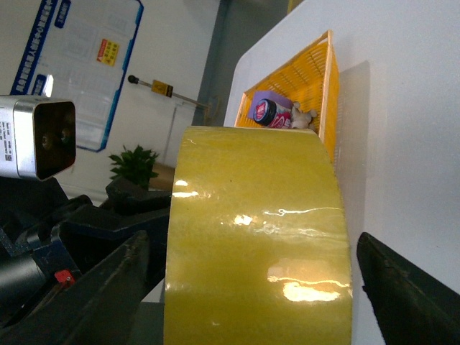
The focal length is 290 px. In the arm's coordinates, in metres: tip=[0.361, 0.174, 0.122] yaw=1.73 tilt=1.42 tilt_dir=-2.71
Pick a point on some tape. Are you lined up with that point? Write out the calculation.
Tape: pixel (257, 259)
Where the gripper would land if lowered vertically: (252, 240)
Error right in the picture ≈ 0.012 m
Error up in the picture ≈ -0.014 m
Picture right, in the arm's axes = (cos(yaw), sin(yaw)) = (cos(1.73), sin(1.73)) = (-0.159, 0.987)
Picture up, in the arm's axes = (-sin(yaw), cos(yaw)) = (-0.987, -0.159)
Move = error right × picture right + error up × picture up = 0.012 × (-0.159, 0.987) + (-0.014) × (-0.987, -0.159) = (0.012, 0.014) m
Target = tip + move = (0.361, 0.174) + (0.012, 0.014) = (0.373, 0.188) m
Distance to move = √(0.012² + 0.014²) = 0.018 m
Lined up (within 0.02 m)? 0.018 < 0.02, so yes
